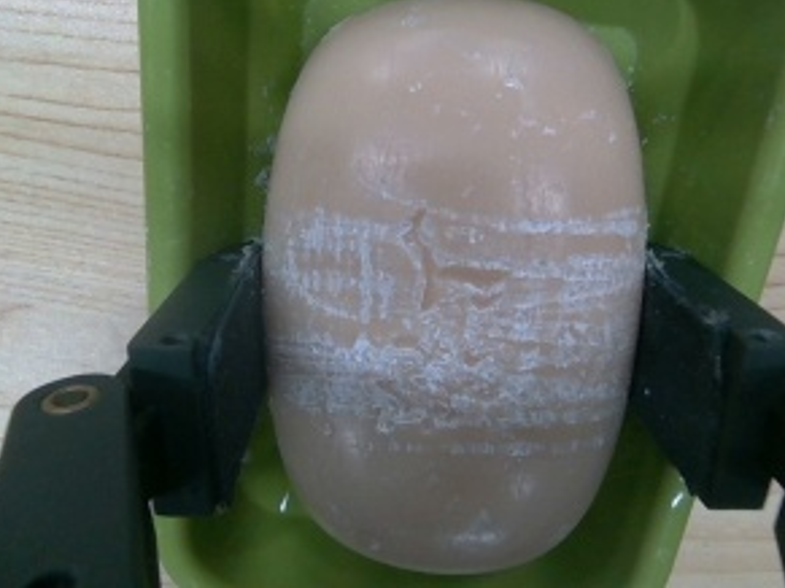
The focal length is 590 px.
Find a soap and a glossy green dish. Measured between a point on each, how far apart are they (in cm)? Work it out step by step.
Soap: pixel (457, 203), depth ≈ 7.1 cm
Glossy green dish: pixel (716, 14), depth ≈ 9.1 cm
Gap in the image plane ≈ 5.2 cm
Depth gap = 9.1 − 7.1 = 2.0 cm
Distance = √(gap in the image plane² + depth gap²) = √(5.2² + 2.0²) = 5.6 cm
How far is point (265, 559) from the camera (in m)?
0.114
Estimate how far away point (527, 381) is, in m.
0.076
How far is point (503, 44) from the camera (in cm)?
7.1
